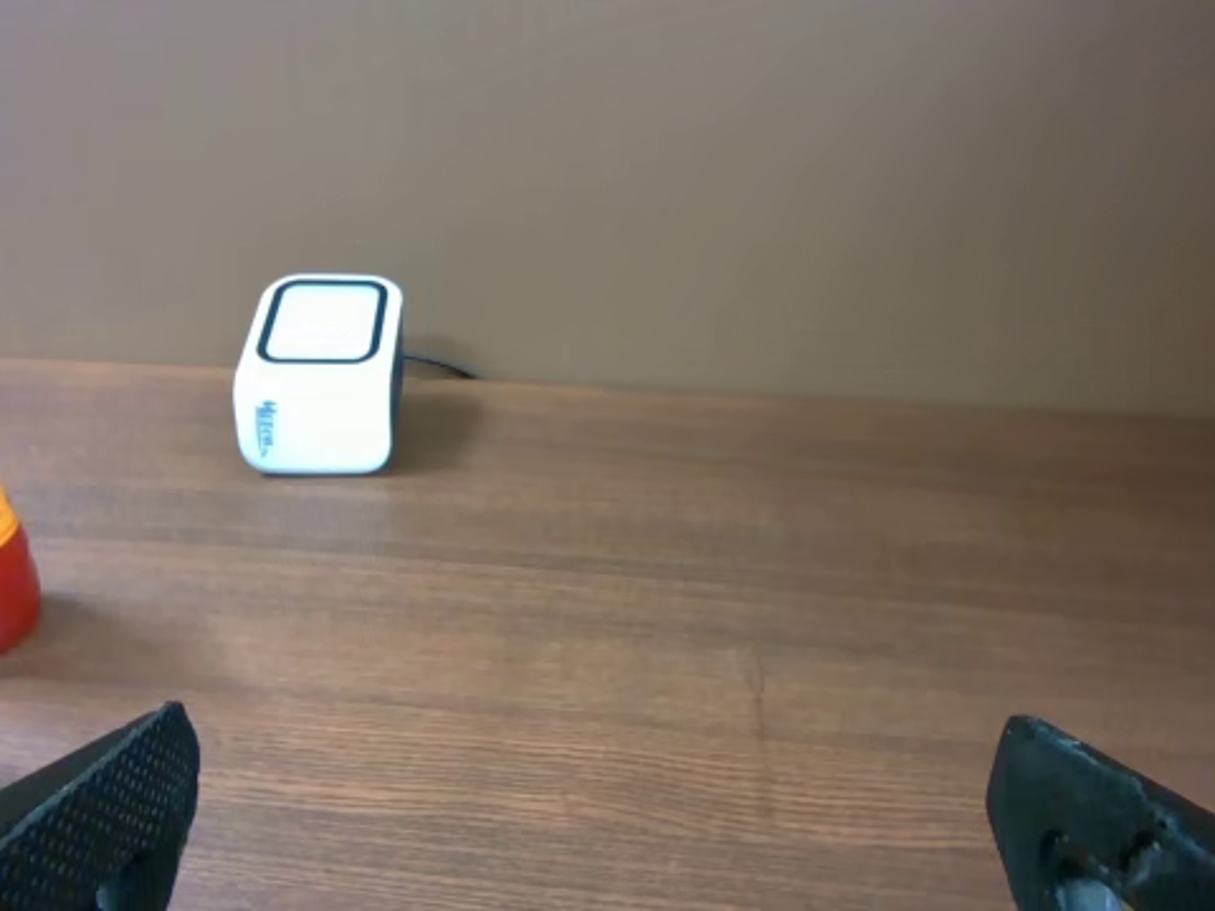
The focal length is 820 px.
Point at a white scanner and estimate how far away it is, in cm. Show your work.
Pixel: (317, 368)
Edges: (236, 373), (401, 373)
Span in the image = 401 - 236 = 165 px
True span ~ 9.4 cm
Distance from the camera = focal length * true span / span in the image = 820 * 9.4 / 165 = 46.7 cm
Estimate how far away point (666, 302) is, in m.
0.604
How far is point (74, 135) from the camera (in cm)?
56.0
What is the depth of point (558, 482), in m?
0.502
